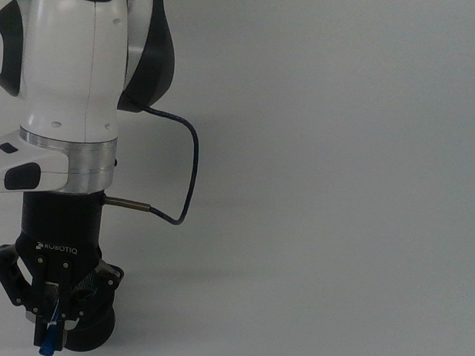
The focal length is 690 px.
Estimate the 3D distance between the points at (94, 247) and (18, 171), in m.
0.116
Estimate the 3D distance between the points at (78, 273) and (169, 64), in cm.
22.7
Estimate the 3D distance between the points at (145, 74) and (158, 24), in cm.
5.2
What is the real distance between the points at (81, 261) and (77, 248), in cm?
1.4
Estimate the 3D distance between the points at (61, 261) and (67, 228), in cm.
5.1
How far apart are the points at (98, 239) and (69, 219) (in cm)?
4.6
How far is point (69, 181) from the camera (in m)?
0.597
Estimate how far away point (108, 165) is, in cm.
61.5
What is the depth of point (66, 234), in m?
0.624
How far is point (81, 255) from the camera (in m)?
0.656
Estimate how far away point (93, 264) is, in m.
0.657
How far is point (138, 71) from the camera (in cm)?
66.8
